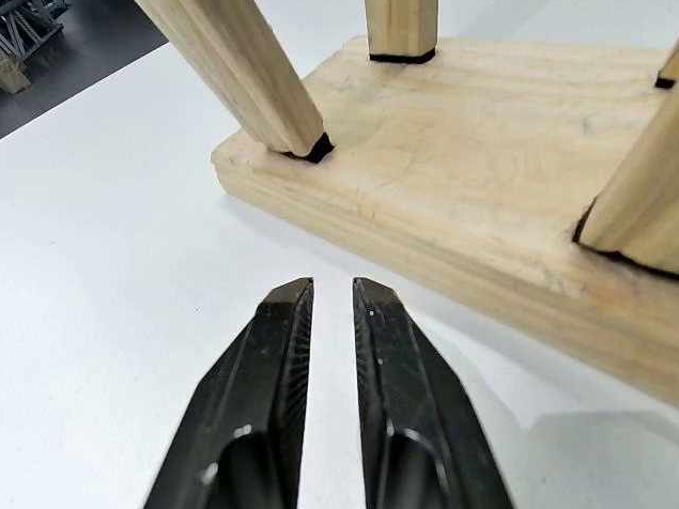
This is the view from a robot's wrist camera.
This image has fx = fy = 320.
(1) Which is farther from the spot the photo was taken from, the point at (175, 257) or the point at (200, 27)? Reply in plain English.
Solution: Farther: the point at (175, 257)
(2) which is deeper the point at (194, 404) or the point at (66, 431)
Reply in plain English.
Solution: It's the point at (66, 431).
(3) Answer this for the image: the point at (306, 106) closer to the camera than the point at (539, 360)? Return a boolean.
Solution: false
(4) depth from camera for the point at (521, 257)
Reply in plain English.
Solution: Close to 10.2 centimetres.
